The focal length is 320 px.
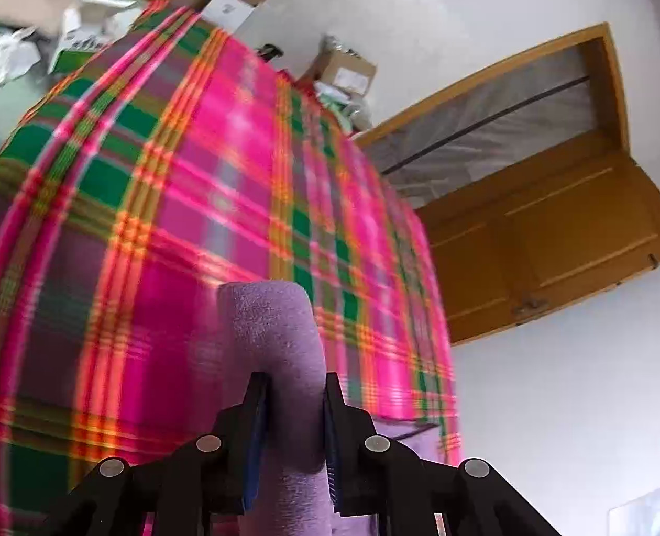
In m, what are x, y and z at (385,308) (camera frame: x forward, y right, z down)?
(0.486, 0.085, 0.061)

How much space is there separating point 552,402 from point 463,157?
4.973 ft

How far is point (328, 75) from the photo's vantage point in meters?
1.120

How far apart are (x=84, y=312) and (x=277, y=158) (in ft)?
1.028

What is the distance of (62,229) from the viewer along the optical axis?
0.159 m

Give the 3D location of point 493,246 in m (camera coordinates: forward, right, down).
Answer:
(1.660, 0.919, -0.135)

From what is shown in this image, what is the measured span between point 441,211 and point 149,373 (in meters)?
2.136

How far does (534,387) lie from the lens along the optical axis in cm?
128.5

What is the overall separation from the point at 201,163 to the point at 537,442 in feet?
5.570

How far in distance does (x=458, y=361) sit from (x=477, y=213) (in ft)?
2.962

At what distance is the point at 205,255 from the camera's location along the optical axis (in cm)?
25.4

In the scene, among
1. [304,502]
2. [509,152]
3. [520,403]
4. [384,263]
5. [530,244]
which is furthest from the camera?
[509,152]

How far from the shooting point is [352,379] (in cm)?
35.2

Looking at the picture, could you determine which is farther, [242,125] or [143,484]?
[242,125]

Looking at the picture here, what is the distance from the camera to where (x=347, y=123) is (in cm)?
117.8

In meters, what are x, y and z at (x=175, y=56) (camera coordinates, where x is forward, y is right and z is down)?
(0.317, -0.187, -0.279)

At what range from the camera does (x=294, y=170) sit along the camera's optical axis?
1.400ft

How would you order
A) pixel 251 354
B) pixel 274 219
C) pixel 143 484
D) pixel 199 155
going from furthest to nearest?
pixel 274 219
pixel 199 155
pixel 251 354
pixel 143 484

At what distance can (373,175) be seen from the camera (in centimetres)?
69.1

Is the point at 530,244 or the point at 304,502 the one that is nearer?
the point at 304,502

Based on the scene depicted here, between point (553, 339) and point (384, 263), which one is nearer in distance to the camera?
point (384, 263)

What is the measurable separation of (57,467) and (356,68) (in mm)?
1392

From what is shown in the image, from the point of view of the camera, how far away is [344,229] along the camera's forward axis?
1.552ft
